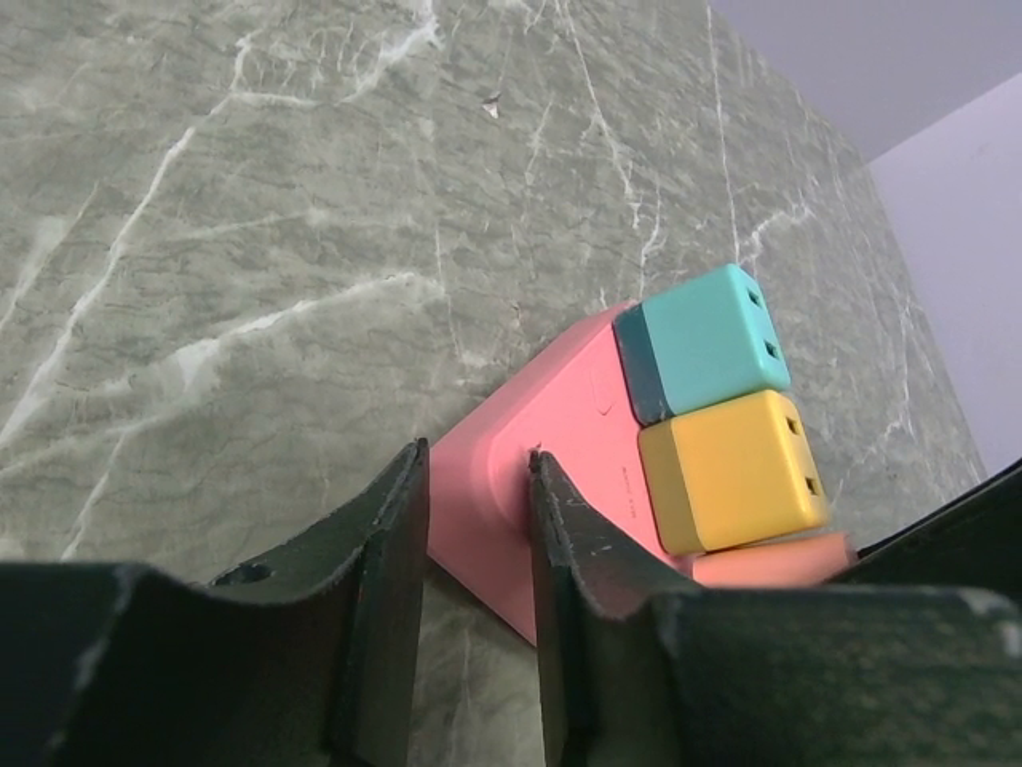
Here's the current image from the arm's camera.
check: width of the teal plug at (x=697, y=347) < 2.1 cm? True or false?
False

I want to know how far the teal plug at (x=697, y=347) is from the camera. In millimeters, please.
195 mm

